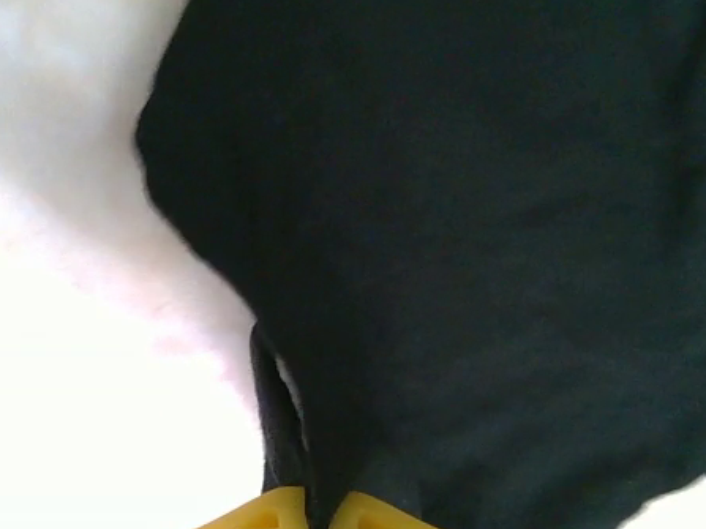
Q1. So how far is the surface at column 403, row 139 from the surface at column 607, row 207 in mm? A rough figure will do.
A1. 61mm.

Q2. So how far is the surface at column 368, row 498 from the surface at column 45, row 180 in mm? A rough figure will do.
A2. 81mm.

Q3. So how far is the surface at column 98, row 310 from the surface at column 315, row 406 in mm? A rough figure will do.
A3. 55mm.

